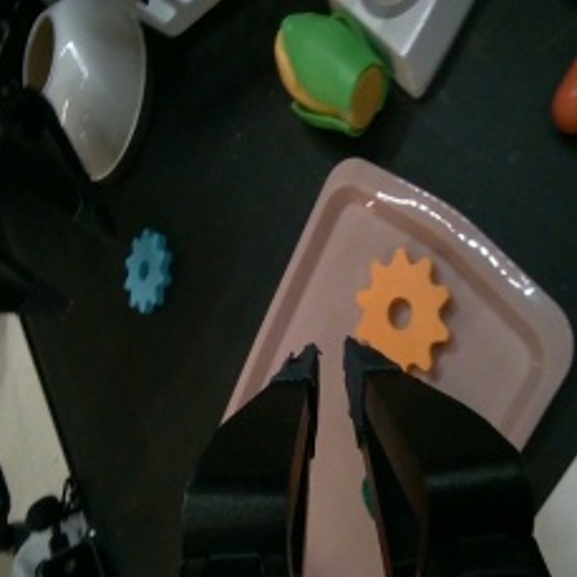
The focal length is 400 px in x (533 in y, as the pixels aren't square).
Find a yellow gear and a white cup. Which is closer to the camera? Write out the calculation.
Yellow gear: pixel (401, 318), depth ≈ 22.1 cm
White cup: pixel (86, 54), depth ≈ 32.0 cm
Depths: 22.1 < 32.0
Answer: yellow gear
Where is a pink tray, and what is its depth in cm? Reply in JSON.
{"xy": [507, 354], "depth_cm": 19.4}
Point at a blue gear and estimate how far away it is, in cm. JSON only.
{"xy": [149, 263], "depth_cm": 33.2}
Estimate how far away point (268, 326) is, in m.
0.261
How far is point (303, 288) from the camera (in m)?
0.258
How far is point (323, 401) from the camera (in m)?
0.246
